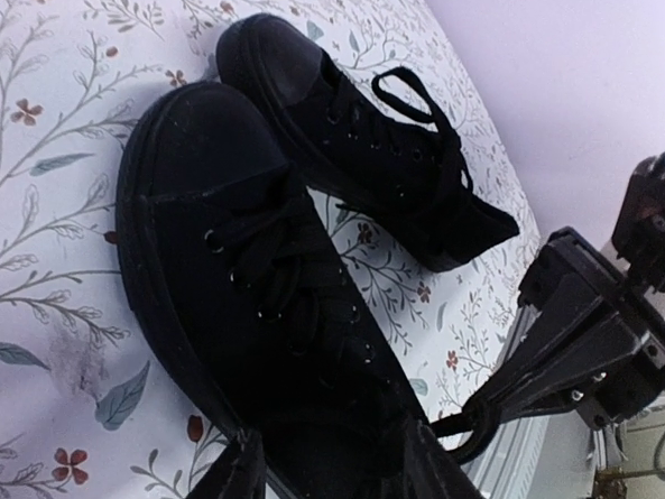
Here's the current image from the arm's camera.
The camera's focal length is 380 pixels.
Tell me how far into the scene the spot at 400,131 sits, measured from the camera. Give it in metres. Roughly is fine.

That's 0.23 m.

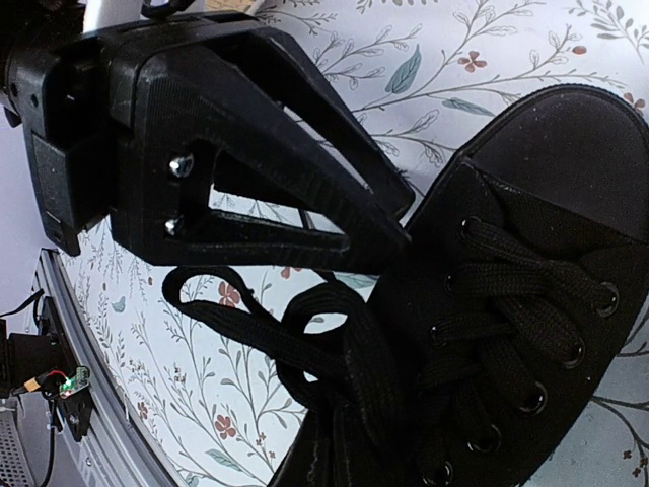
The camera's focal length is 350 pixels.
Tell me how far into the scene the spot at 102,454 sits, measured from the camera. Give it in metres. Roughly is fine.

That's 0.24 m.

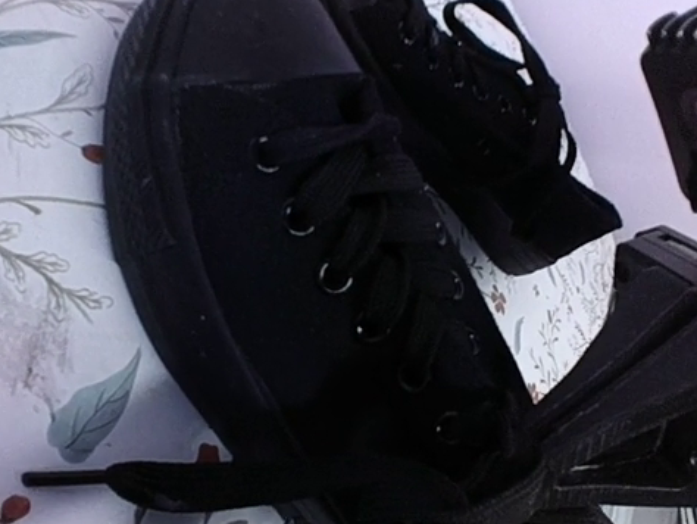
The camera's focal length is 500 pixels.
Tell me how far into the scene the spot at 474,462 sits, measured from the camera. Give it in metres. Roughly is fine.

That's 0.11 m.

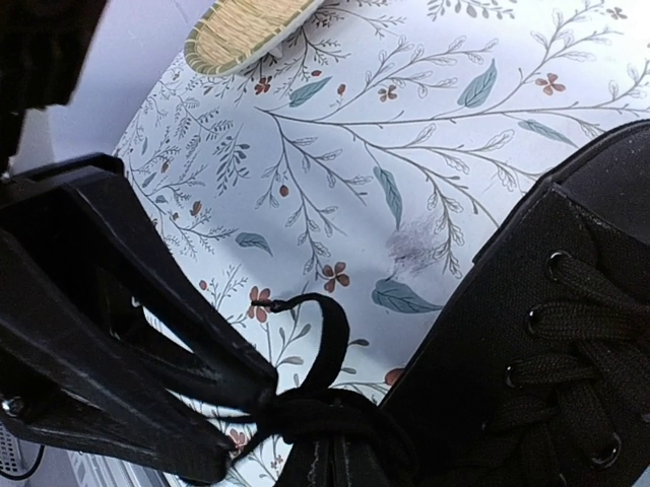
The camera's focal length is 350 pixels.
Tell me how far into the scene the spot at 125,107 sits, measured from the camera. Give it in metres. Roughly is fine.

That's 0.42 m.

